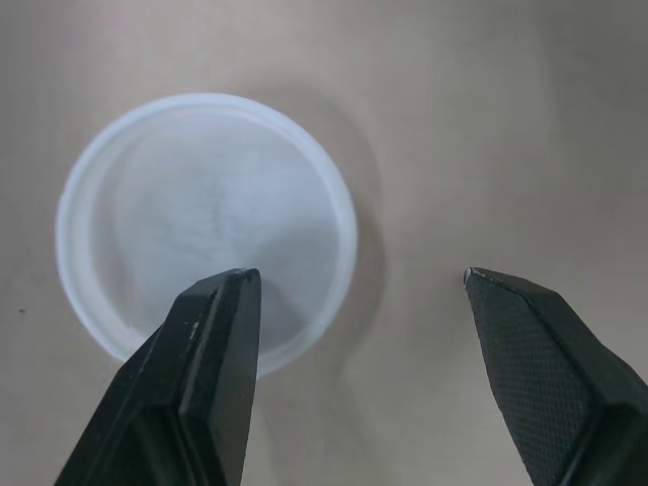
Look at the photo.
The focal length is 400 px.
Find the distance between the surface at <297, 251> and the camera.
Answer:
100 mm
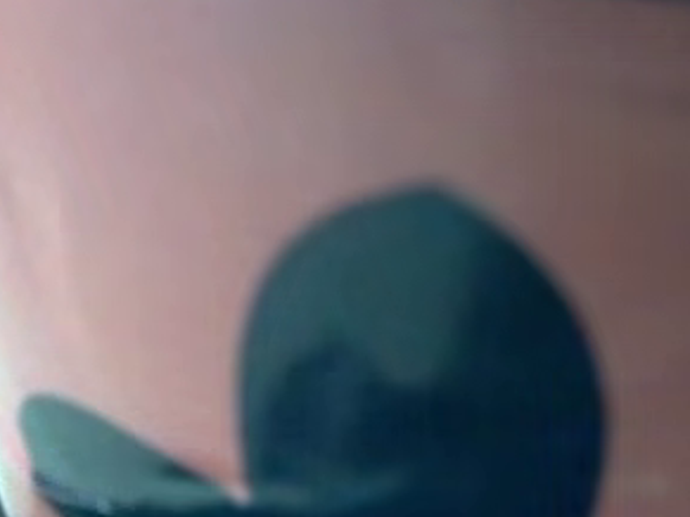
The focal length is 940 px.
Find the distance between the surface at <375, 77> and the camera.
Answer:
44 mm
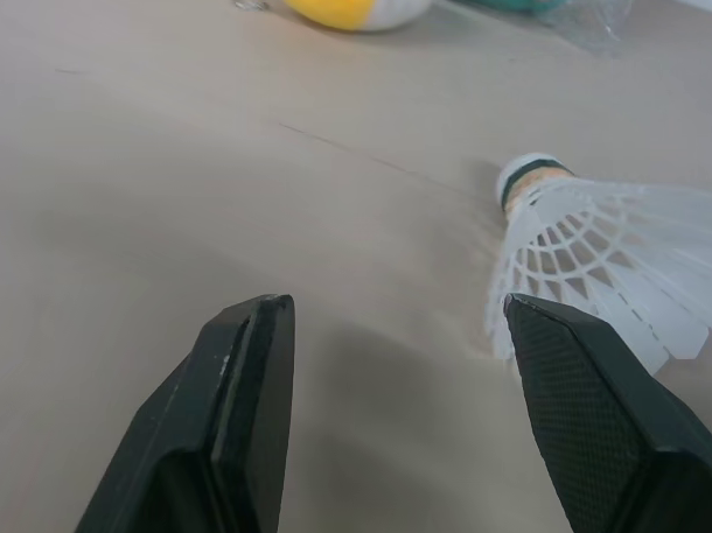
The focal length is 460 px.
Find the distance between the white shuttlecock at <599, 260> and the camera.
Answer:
144 mm
